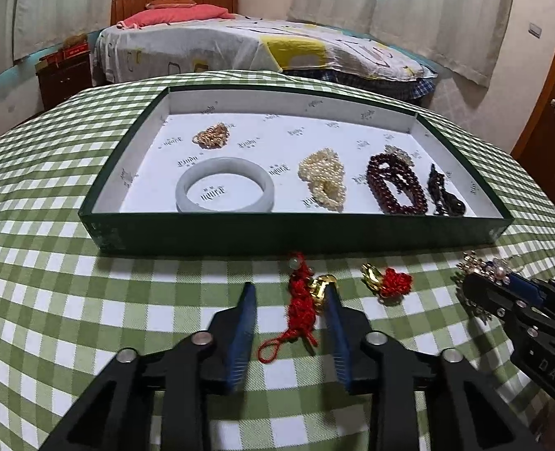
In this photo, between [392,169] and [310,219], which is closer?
[310,219]

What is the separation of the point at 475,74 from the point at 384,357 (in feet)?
5.699

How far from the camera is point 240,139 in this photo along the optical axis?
9.16 inches

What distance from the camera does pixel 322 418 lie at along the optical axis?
0.089 m

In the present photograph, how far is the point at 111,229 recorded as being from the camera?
0.115m

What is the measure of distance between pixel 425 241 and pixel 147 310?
179 mm

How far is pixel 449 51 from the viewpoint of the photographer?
1023mm

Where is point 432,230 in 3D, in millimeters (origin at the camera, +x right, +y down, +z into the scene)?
(101, 3, 145)

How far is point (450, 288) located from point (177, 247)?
0.582 feet

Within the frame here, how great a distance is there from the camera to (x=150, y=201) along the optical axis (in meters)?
0.164

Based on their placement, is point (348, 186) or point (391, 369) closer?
point (391, 369)

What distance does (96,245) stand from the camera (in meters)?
0.135

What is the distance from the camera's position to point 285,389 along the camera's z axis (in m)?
0.098

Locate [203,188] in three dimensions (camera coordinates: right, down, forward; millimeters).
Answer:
(-53, -27, 178)

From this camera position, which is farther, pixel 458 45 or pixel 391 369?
pixel 458 45

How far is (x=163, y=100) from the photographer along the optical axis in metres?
0.235

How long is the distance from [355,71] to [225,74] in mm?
510
